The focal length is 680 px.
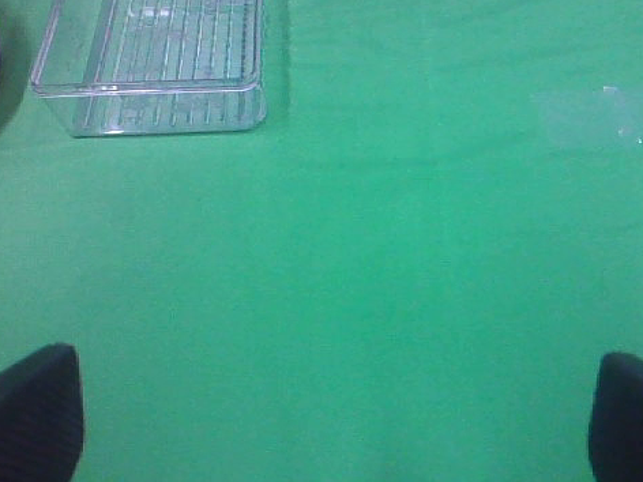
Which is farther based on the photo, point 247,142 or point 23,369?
point 247,142

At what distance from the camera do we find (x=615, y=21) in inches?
18.73

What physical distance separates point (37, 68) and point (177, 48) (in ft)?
0.34

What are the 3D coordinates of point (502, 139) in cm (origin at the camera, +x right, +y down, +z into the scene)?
(11.3, -6.3, 42.1)

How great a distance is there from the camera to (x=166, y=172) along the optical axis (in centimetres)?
41.8

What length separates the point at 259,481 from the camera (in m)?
0.32

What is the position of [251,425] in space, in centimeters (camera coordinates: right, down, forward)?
(-3.4, 8.9, 33.3)

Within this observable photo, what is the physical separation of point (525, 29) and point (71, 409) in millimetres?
441

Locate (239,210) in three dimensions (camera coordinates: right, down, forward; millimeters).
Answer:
(-48, -18, 401)

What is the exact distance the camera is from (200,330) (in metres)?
0.36

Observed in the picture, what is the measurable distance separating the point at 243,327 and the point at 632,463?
0.27 metres

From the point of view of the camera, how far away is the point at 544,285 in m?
0.36

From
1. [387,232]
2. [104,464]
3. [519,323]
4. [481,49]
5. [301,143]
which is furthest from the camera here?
[481,49]

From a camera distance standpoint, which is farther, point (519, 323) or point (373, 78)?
point (373, 78)

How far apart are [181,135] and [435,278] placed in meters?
0.18

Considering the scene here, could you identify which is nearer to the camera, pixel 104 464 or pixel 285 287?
pixel 104 464

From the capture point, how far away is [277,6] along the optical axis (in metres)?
0.50

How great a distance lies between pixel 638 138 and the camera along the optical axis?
0.42 m

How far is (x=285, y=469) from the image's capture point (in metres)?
0.32

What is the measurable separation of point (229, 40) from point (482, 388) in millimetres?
297

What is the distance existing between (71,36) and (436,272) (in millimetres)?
297

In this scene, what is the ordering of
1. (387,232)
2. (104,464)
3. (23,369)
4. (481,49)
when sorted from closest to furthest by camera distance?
(23,369), (104,464), (387,232), (481,49)

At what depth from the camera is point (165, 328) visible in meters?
0.36
